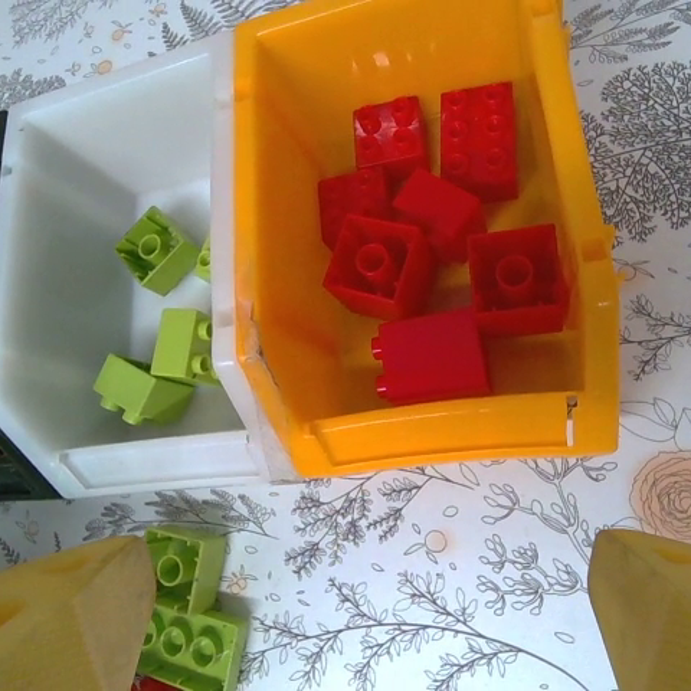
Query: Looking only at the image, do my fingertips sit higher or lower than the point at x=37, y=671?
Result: Higher
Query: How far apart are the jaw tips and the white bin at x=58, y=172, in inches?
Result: 10.3 inches
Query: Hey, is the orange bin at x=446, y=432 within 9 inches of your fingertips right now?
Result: Yes
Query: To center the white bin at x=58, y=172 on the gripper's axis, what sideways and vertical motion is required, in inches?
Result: Left by 5.8 inches / up by 1.3 inches
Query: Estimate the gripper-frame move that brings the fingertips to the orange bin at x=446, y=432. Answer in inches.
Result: Right by 1.2 inches / down by 1.7 inches / forward by 4.0 inches
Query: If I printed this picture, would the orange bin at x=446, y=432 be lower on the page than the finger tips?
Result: No
